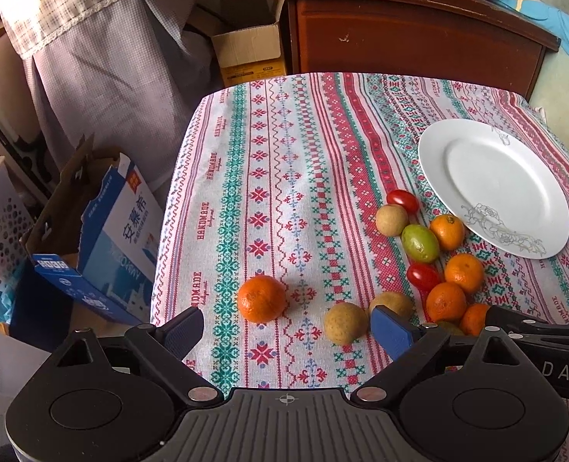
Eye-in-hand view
**Question:** How much extra distance from the camera does the spot at <428, 39> have compared with the spot at <84, 385> (inches)? Return JSON.
**Answer:** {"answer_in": 10.3}

**Question:** Distance of the spot at <484, 248> from the lens (inches)? Return JSON.
**Answer:** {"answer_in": 8.4}

**Question:** The spot at <310, 365> is how far from the camera (inches)? Return JSON.
**Answer:** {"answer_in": 6.8}

**Question:** How far is the spot at <510, 182> from where the picture was taken (inches)? Return JSON.
**Answer:** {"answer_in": 9.8}

